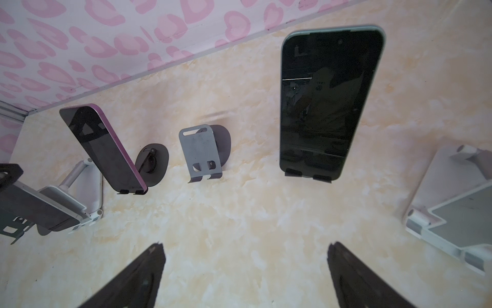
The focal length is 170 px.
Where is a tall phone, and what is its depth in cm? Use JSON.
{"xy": [330, 59], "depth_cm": 13.1}
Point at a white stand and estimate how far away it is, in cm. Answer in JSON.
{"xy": [448, 217], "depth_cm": 16.3}
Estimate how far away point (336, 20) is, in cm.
31.0
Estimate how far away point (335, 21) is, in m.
0.310
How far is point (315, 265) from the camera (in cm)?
22.1
